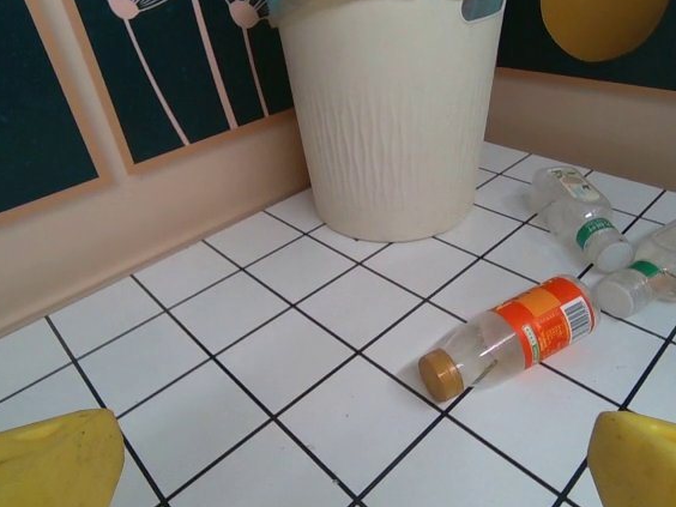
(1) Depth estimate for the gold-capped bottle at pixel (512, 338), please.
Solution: Approximately 37.5 centimetres.
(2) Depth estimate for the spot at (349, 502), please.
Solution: Approximately 32.9 centimetres.
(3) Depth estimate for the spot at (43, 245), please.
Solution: Approximately 54.4 centimetres.
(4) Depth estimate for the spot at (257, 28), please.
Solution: Approximately 62.5 centimetres.
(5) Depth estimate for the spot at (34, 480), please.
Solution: Approximately 7.1 centimetres.
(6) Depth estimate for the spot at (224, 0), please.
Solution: Approximately 58.2 centimetres.
